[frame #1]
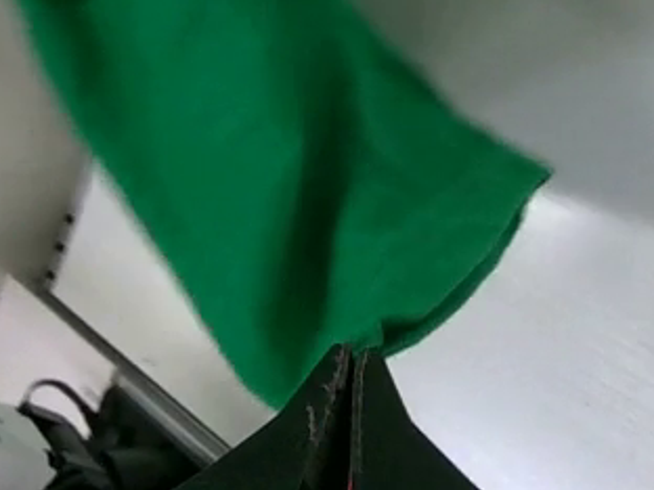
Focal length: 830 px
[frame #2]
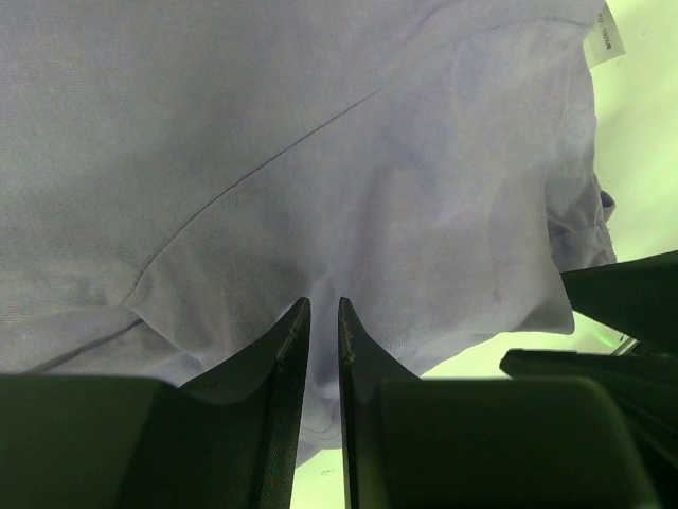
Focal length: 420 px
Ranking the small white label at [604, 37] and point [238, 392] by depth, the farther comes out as the small white label at [604, 37].
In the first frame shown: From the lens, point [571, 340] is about 46.4 cm away.
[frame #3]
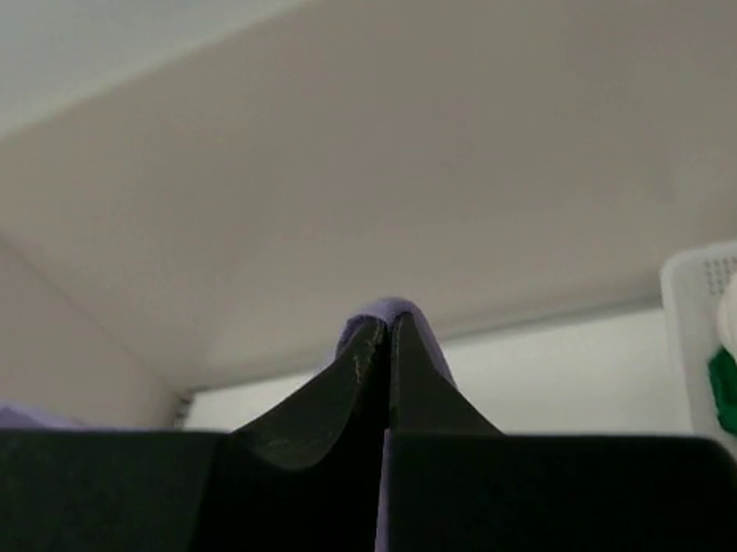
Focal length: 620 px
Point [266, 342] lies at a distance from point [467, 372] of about 34.8 cm.
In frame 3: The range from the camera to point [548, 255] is 82.5 cm.
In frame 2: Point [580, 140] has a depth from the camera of 21.1 cm.
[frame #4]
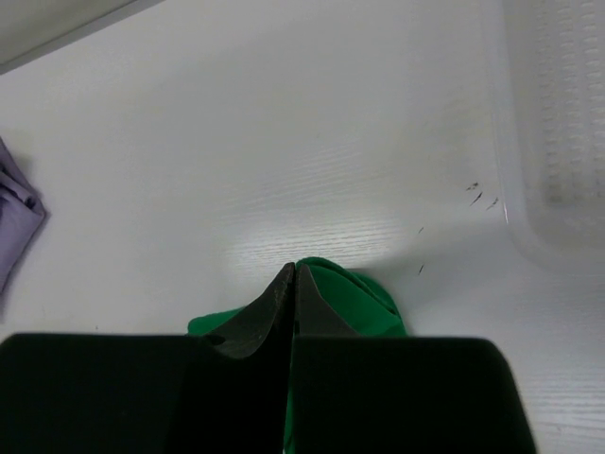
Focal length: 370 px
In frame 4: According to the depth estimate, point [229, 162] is 41.7 cm from the camera.
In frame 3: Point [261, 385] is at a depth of 109.6 cm.
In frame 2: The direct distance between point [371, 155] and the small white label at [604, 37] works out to 12.9 cm.
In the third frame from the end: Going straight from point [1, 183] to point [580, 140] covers 23.9 cm.
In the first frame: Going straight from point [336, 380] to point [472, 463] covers 39.6 cm.
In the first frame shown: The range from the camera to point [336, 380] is 12.4 cm.
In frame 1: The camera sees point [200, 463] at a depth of 63.0 cm.
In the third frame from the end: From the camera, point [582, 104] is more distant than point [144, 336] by 6.1 cm.
